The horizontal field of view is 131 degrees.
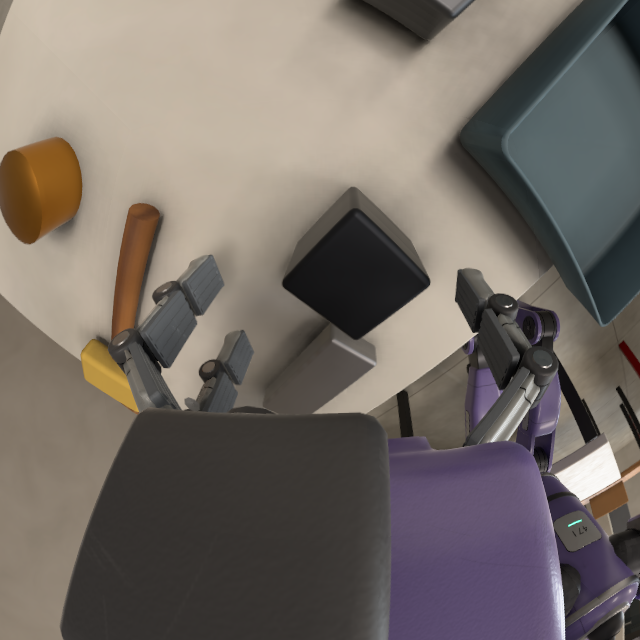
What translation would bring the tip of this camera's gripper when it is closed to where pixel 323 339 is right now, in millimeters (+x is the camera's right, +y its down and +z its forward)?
(-9, 29, 76)

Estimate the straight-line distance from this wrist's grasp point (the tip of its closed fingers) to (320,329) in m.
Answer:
0.095

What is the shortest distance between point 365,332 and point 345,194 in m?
0.085

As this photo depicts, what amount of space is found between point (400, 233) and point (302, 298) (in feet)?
0.246

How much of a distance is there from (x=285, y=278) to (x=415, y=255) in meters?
0.076

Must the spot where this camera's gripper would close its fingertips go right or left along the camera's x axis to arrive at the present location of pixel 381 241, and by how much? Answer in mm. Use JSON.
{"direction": "right", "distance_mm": 18}

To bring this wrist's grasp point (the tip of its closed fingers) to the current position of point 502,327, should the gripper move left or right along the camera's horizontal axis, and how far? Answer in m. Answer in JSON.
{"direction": "right", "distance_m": 0.061}

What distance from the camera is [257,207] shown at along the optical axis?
181 mm

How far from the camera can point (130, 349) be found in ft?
0.278

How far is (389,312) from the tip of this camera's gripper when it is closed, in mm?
29

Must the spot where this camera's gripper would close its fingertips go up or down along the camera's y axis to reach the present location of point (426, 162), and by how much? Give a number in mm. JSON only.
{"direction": "up", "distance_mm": 87}

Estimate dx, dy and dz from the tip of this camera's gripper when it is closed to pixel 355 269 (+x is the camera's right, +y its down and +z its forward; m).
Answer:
(0.006, -0.012, -0.014)

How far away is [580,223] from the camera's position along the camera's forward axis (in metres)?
0.149

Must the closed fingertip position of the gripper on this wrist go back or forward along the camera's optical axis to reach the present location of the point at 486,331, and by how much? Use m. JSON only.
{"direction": "back", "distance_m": 0.048}

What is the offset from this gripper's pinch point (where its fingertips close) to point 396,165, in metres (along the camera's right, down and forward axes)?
(0.037, -0.084, 0.002)

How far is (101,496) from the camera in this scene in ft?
0.064

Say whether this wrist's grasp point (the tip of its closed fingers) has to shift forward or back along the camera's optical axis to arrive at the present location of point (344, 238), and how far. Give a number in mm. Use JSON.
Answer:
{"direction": "back", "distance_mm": 24}

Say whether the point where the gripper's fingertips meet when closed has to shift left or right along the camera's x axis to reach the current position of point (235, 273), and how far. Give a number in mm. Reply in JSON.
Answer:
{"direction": "left", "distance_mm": 79}

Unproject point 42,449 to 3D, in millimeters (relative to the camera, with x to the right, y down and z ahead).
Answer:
(-1730, 807, 995)

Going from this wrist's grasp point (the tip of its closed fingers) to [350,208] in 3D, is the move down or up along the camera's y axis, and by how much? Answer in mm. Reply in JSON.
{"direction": "up", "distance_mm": 39}
